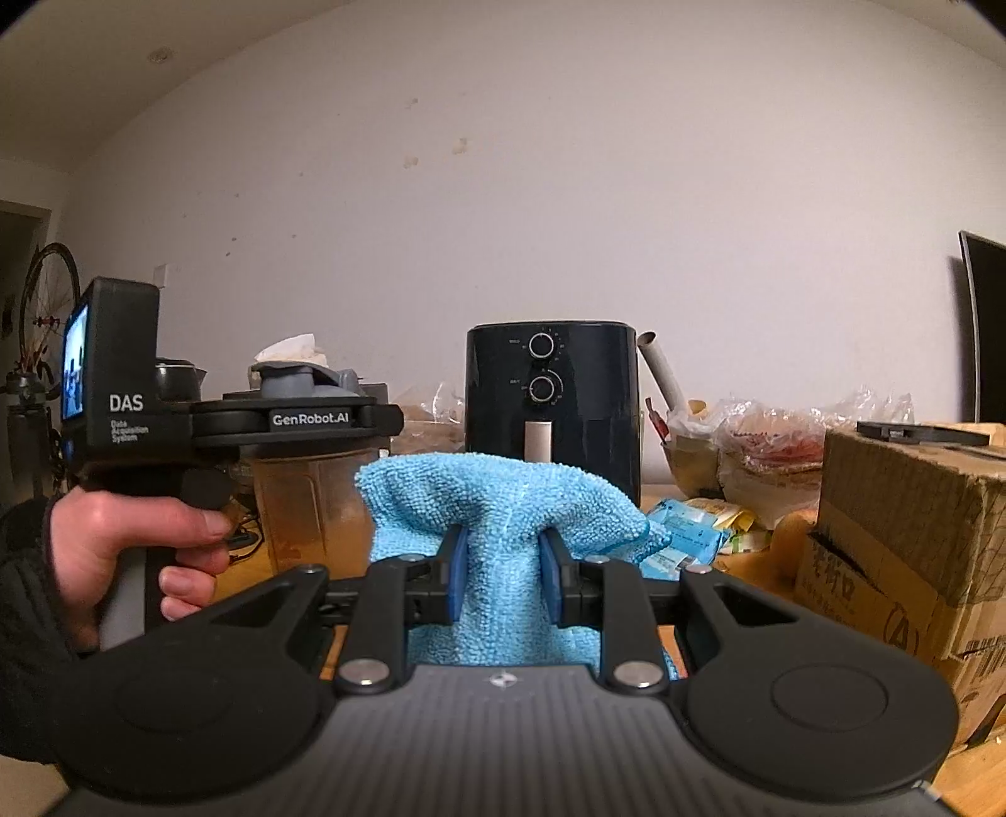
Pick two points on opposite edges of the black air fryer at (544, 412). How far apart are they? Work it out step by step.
Actual size ≈ 25.3 cm
Edges: (465, 412), (639, 412)
Size in pixels = 639 − 465 = 174 px
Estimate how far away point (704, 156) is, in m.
0.949
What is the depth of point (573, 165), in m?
1.026
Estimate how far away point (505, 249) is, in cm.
108.1
